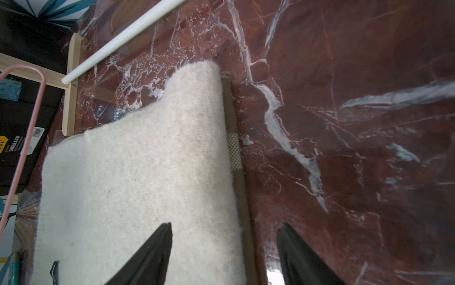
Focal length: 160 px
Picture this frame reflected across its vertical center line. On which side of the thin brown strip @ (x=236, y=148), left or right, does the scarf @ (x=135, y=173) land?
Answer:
right
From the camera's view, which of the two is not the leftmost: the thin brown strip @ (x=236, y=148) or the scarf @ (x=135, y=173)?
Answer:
the thin brown strip
